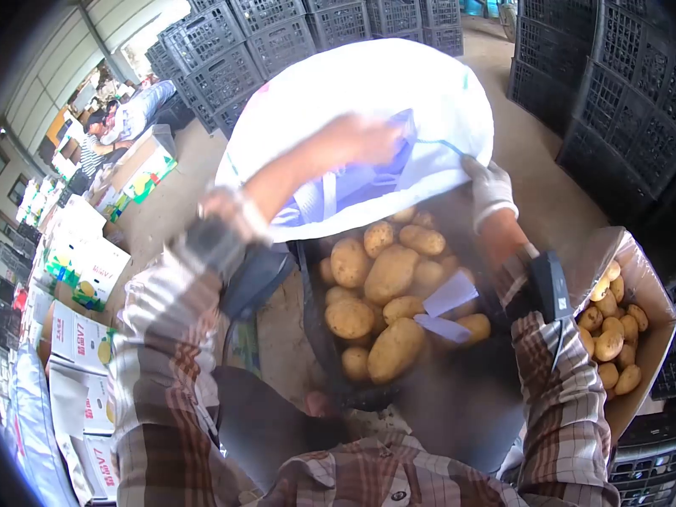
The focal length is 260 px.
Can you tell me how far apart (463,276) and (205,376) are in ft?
1.467

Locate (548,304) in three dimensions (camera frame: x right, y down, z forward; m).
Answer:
(0.201, 0.046, 0.184)

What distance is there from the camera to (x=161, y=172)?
1.520 metres

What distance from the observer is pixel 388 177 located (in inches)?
19.05

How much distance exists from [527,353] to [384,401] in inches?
11.29

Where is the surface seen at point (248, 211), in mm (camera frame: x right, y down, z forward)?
(-75, -35, 207)

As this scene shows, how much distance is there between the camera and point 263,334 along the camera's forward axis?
33.49 inches

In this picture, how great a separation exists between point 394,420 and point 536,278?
0.610 m

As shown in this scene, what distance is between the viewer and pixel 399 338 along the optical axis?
0.429m

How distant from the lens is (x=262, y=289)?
0.201 meters

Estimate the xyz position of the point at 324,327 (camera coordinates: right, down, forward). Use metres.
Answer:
(-0.029, 0.144, 0.494)

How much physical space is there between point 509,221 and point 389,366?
1.020ft

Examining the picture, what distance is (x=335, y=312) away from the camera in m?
0.501

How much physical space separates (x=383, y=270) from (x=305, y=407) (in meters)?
0.470

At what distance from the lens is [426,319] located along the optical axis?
44.1 cm

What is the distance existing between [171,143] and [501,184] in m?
1.960

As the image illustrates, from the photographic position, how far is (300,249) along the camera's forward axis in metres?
0.582

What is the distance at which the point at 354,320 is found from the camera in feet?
1.561
